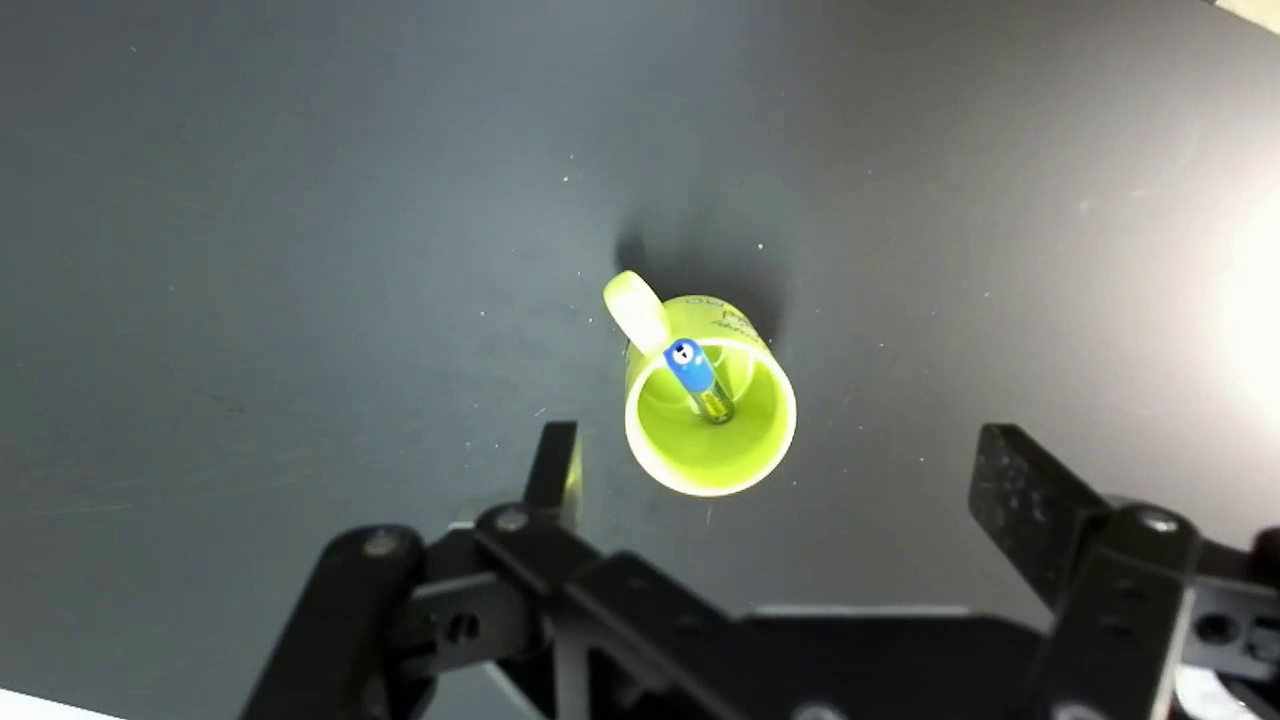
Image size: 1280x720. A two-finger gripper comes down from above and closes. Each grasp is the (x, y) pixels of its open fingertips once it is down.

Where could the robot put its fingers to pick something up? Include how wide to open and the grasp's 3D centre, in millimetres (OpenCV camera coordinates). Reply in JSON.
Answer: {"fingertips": [[615, 374], [784, 350]], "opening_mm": 90, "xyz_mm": [29, 0, 386]}

